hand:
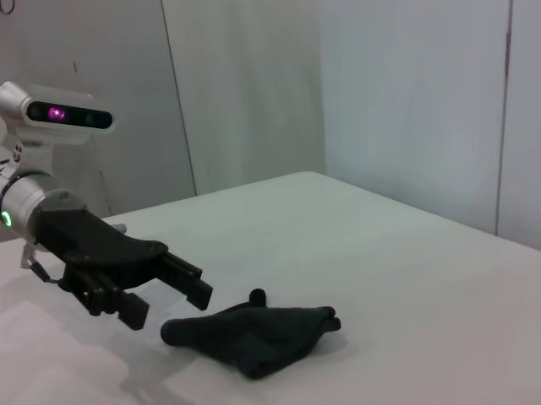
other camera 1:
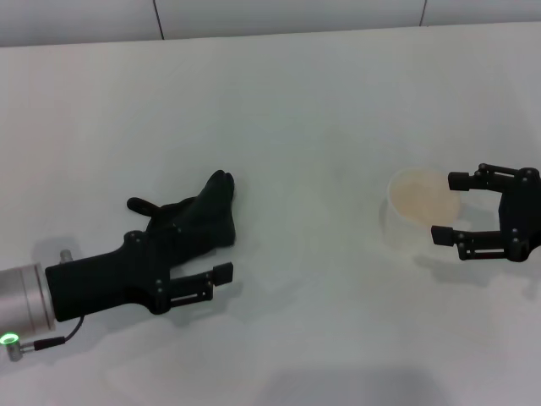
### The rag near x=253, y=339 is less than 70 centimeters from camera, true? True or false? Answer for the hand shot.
True.

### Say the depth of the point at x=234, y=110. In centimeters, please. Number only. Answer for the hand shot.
149.6

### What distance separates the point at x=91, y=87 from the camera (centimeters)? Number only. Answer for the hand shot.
172.6

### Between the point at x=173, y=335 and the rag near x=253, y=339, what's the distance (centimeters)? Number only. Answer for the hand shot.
6.8

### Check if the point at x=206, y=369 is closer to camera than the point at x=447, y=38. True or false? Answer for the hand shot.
True.

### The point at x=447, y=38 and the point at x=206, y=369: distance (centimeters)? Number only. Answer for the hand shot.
48.5

